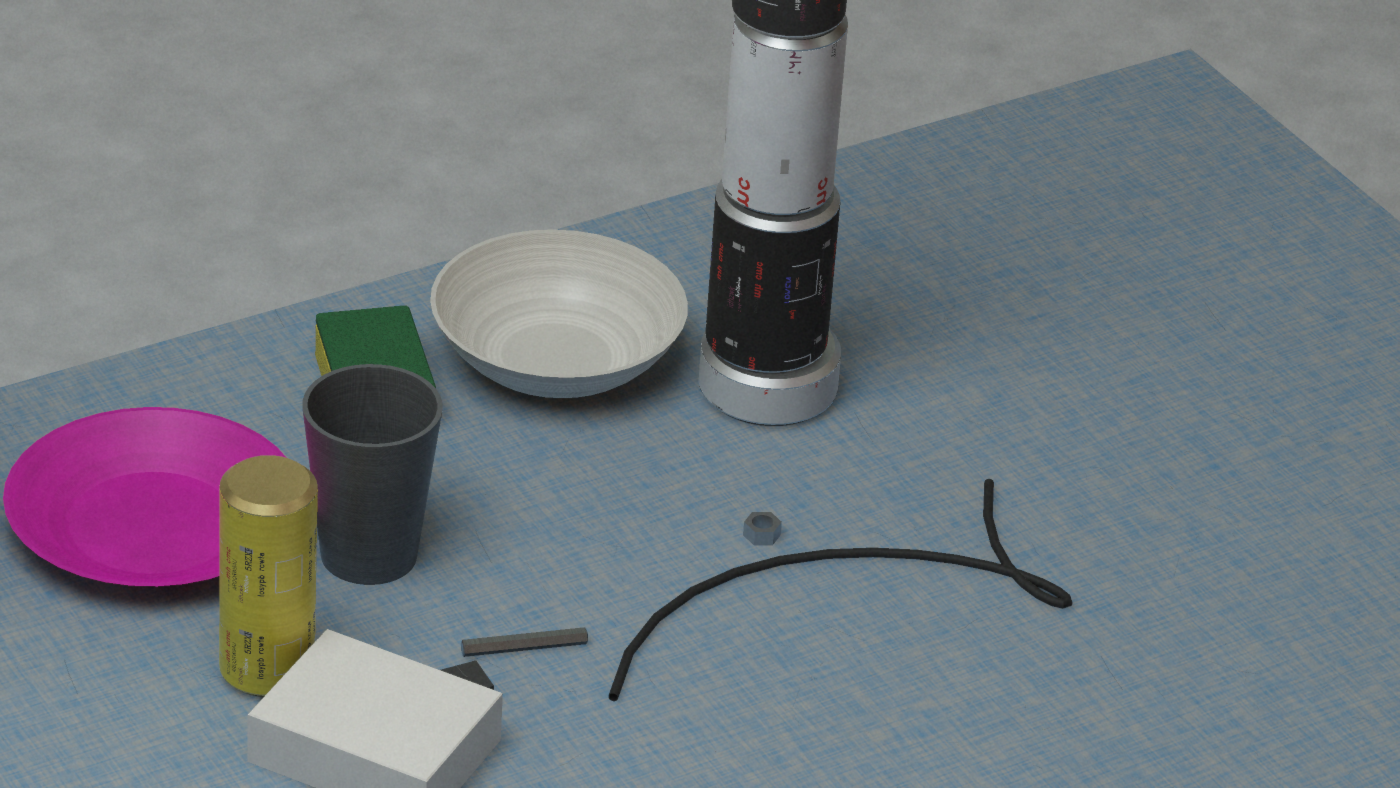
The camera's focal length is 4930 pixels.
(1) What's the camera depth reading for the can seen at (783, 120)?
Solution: 2.85 m or so.
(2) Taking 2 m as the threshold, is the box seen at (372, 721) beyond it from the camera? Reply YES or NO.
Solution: YES.
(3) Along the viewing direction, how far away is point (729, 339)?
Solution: 2.94 m.
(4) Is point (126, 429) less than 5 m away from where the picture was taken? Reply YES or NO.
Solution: YES.
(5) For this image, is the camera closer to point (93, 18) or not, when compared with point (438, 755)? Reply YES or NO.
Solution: NO.
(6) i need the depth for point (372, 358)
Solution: It's roughly 2.95 m from the lens.
